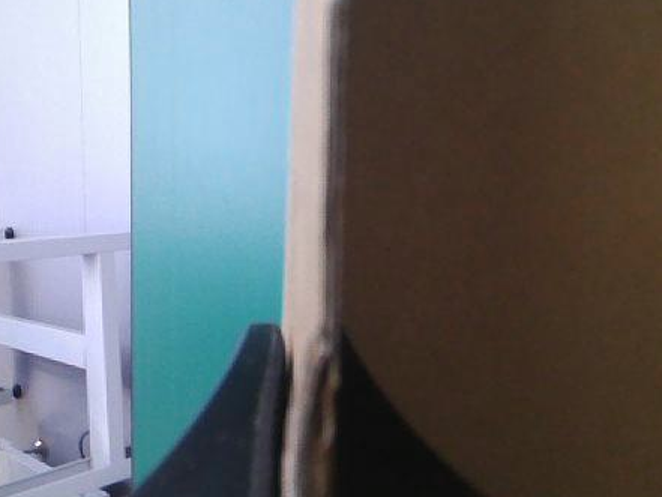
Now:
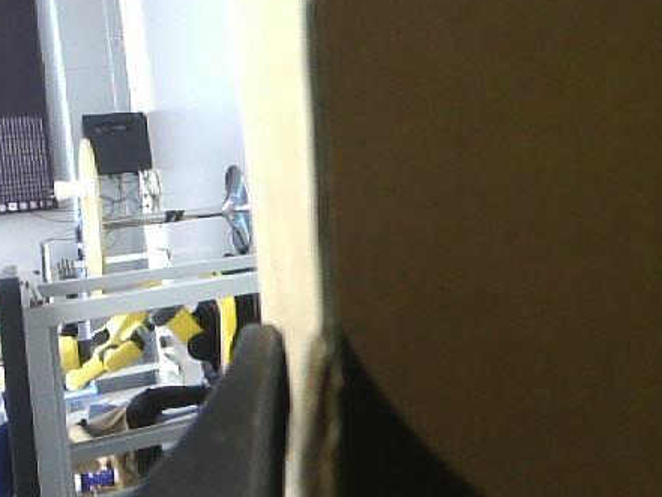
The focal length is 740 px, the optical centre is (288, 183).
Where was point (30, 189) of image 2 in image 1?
out of view
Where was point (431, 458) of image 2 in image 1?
on the gripper
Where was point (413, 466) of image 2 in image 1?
on the gripper
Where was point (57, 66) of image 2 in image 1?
out of view
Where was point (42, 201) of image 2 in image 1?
out of view
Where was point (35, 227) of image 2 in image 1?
out of view
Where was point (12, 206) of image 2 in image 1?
out of view
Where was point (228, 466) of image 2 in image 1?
on the gripper
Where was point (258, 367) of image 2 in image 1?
on the gripper
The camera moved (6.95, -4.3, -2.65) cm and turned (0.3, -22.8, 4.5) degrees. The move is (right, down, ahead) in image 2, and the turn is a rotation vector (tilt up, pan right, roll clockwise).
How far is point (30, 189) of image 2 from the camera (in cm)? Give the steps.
Match in image 1: out of view, so can't triangulate
Depth ≈ 468.8 cm
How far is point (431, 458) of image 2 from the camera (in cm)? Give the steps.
Match in image 1: it moves with the camera, so can't triangulate
Depth ≈ 7.8 cm
